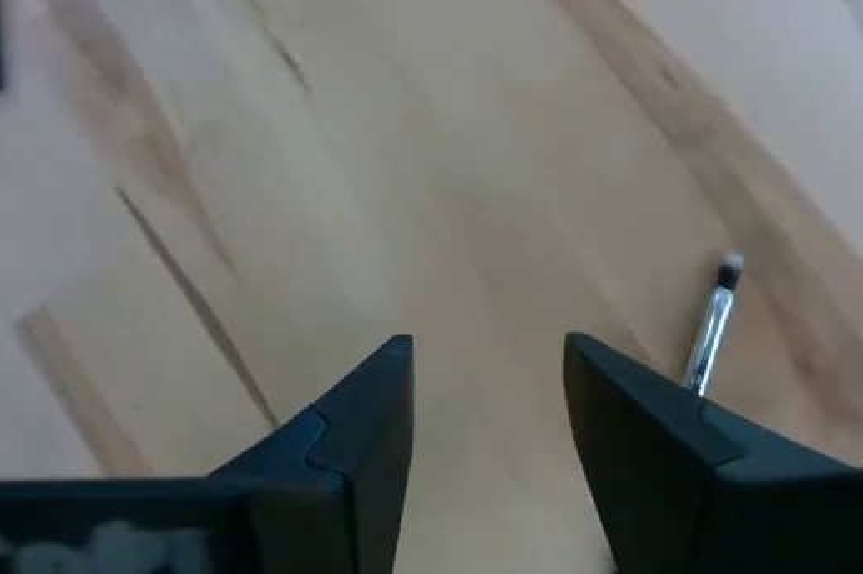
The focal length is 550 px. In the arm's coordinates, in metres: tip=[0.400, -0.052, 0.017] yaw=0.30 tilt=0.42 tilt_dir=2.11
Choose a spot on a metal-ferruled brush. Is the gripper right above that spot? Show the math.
Metal-ferruled brush: pixel (705, 327)
Where the gripper would land: (500, 349)
Error right in the image ≈ 0.050 m
Error up in the image ≈ 0.006 m
Image right, in the arm's axes = (cos(yaw), sin(yaw)) = (cos(0.30), sin(0.30)) = (0.955, 0.296)
Image up, in the arm's axes = (-sin(yaw), cos(yaw)) = (-0.296, 0.955)
Move = error right × image right + error up × image up = 0.050 × (0.955, 0.296) + 0.006 × (-0.296, 0.955) = (0.046, 0.021) m
New position = tip + move = (0.400, -0.052) + (0.046, 0.021) = (0.446, -0.031) m
Distance to move = √(0.046² + 0.021²) = 0.051 m
Lined up (within 0.02 m)? 0.051 ≥ 0.02, so no
